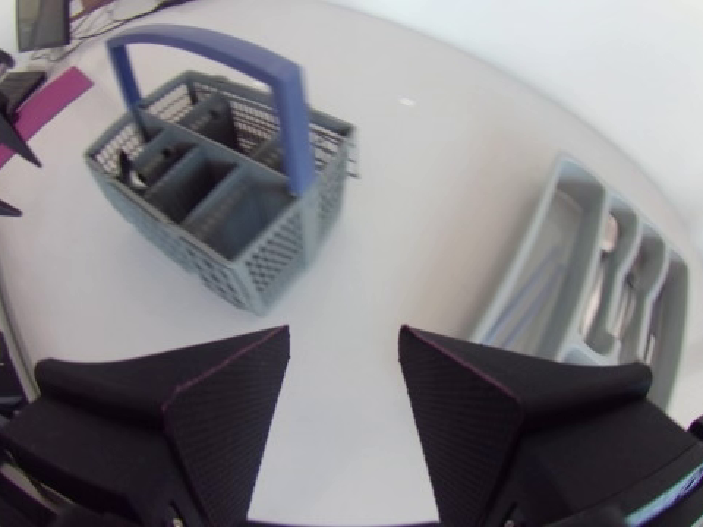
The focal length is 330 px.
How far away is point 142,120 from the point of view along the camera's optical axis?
0.265m

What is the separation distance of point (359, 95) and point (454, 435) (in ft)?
1.577

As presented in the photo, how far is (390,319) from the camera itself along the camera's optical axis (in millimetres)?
306

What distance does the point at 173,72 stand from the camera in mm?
479

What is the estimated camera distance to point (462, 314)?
0.312 m

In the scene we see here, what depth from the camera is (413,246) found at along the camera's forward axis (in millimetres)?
342

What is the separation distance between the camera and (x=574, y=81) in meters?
0.458

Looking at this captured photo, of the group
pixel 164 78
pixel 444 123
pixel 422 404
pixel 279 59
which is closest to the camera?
pixel 422 404

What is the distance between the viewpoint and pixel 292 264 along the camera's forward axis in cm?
27.5

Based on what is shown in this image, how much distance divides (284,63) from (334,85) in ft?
1.200

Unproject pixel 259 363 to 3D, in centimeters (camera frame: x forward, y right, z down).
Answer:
(9.6, -2.8, 3.1)

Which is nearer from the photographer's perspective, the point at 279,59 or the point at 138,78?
the point at 279,59

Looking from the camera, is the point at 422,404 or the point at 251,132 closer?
the point at 422,404

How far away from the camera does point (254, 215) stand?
0.898 ft

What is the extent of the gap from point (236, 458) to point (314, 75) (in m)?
0.536

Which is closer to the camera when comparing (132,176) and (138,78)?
(132,176)

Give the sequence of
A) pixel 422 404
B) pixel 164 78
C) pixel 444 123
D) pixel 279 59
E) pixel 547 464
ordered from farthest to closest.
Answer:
pixel 164 78, pixel 444 123, pixel 279 59, pixel 422 404, pixel 547 464

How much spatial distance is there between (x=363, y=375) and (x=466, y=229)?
195 mm

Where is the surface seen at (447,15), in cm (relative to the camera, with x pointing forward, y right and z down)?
(52.5, 20.1, -50.8)

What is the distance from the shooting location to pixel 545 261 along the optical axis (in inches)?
13.55

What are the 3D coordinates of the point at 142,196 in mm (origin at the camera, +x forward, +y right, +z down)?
(222, -165, -51)

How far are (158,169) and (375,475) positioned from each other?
1.092ft

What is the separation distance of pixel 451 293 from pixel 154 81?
606mm
